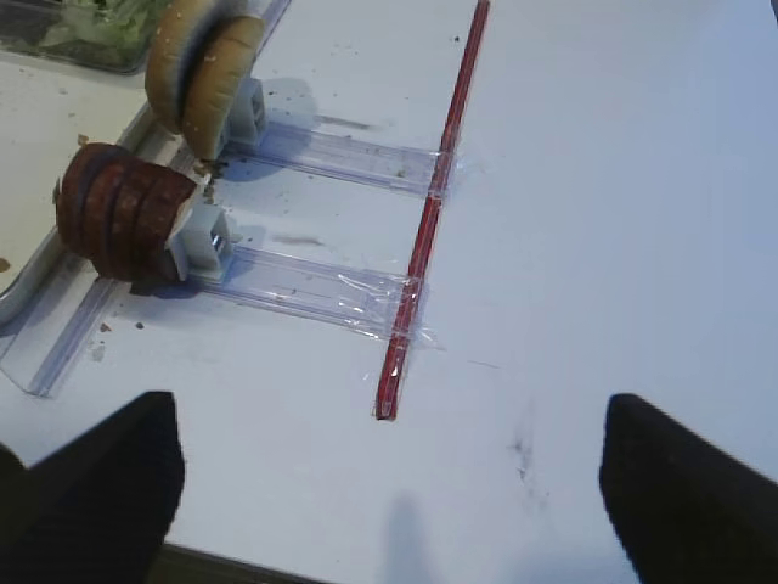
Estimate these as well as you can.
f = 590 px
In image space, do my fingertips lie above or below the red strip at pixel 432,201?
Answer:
below
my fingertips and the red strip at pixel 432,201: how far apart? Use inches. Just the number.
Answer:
10.6
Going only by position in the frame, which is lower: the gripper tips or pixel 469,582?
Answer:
pixel 469,582
